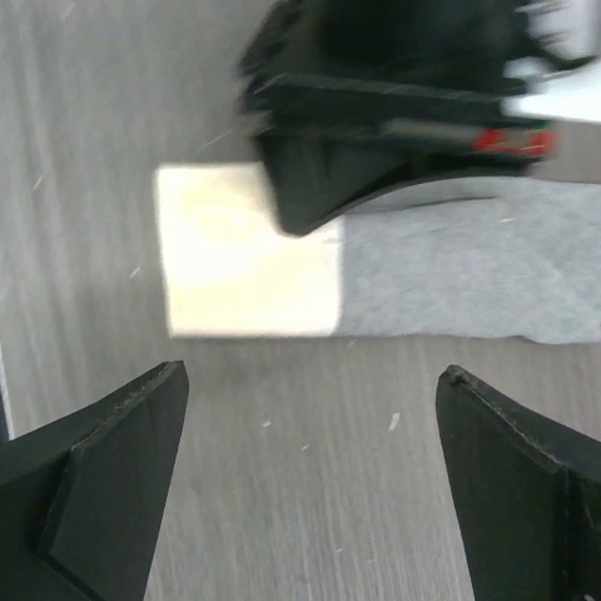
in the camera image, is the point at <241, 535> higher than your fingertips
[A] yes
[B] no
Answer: [B] no
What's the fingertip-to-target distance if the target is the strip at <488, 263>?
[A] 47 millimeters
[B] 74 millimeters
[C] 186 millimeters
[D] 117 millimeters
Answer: [C] 186 millimeters
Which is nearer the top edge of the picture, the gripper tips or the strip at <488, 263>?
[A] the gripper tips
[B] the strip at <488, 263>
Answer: [B] the strip at <488, 263>
